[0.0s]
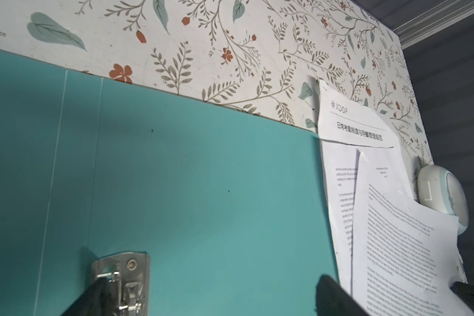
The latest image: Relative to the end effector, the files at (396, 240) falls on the right.
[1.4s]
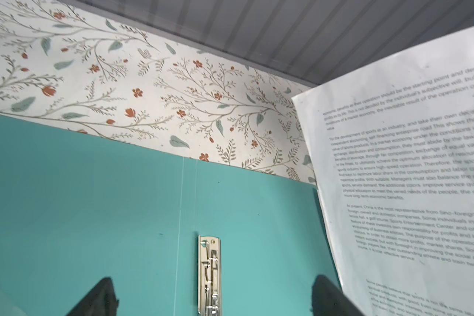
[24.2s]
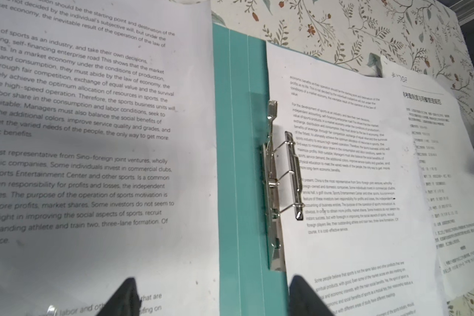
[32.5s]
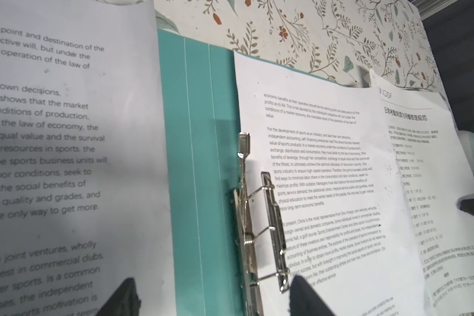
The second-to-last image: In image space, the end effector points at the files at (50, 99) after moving up.
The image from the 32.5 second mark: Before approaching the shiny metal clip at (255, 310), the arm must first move 1 in right and 3 in down.
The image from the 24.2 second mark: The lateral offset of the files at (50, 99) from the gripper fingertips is 4 in left.
